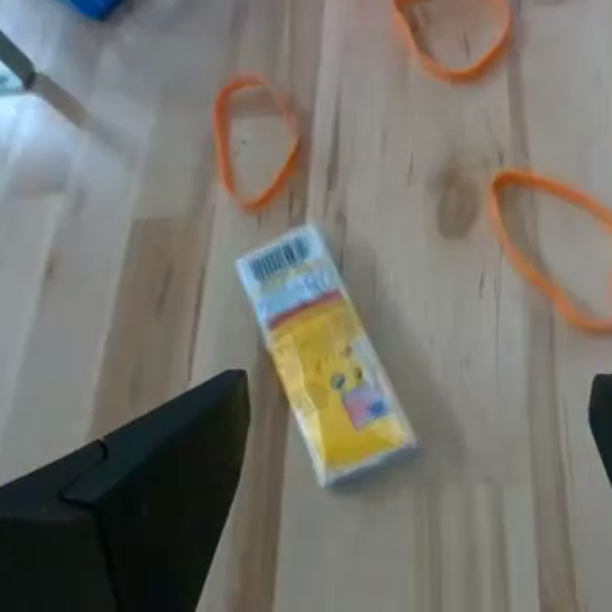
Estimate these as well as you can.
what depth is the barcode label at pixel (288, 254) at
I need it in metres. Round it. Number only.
0.22
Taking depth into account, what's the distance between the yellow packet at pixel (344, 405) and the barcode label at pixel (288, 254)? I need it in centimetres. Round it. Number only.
7
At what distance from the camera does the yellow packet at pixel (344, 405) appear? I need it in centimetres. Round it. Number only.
19
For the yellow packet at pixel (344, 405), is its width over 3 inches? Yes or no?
no
